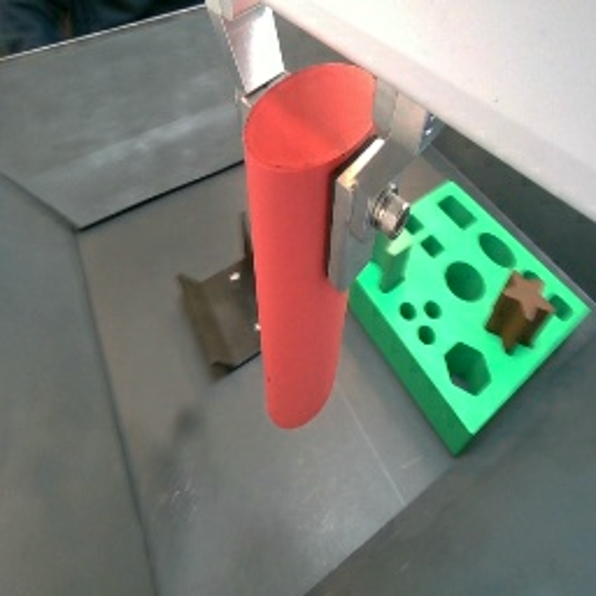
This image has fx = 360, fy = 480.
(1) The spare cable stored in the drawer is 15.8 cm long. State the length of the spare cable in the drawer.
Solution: 15.8 cm
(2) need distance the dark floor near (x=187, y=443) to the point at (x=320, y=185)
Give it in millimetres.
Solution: 363 millimetres
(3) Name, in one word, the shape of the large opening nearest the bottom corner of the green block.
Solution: Hexagon
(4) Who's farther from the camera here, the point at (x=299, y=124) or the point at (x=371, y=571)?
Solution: the point at (x=371, y=571)
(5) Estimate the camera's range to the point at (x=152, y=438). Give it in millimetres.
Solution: 418 millimetres
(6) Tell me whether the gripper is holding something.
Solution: Yes, it is.
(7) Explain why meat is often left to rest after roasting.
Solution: Resting lets the juices settle back into the meat so it stays moist when cut.
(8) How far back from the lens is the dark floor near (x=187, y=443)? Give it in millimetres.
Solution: 417 millimetres
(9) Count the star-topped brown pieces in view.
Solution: There is one star-topped brown piece.
